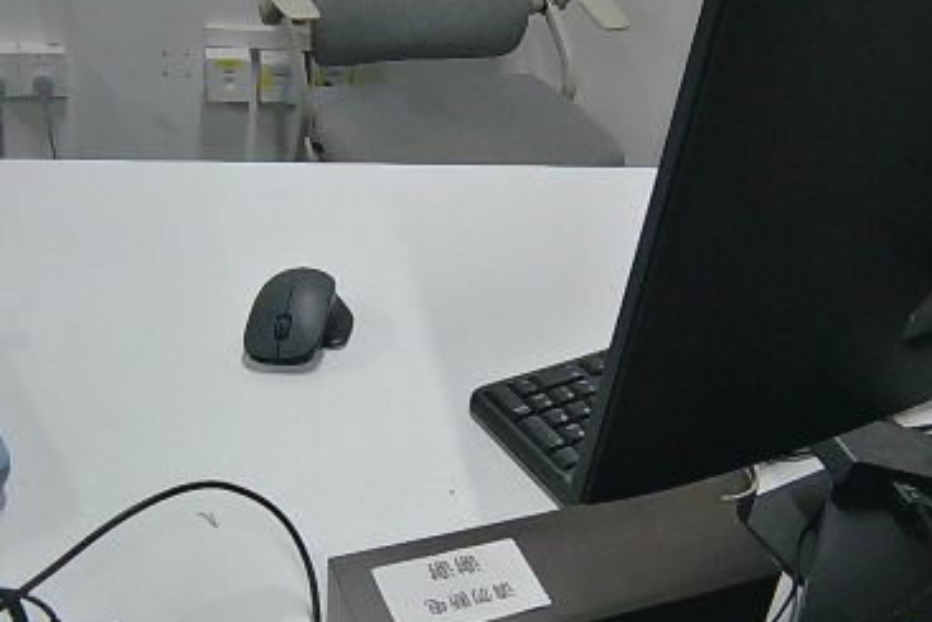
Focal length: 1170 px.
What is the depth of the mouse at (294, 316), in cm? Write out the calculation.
Physical size ~ 7.6 cm
Opposite edges: (250, 316), (351, 316)
Size in the image = 351 - 250 = 101 px
Depth = focal length * physical size / size in the image = 1170 * 7.6 / 101 = 88.0 cm
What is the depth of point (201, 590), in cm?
66.8
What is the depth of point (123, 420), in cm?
78.2
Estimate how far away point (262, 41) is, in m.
2.258
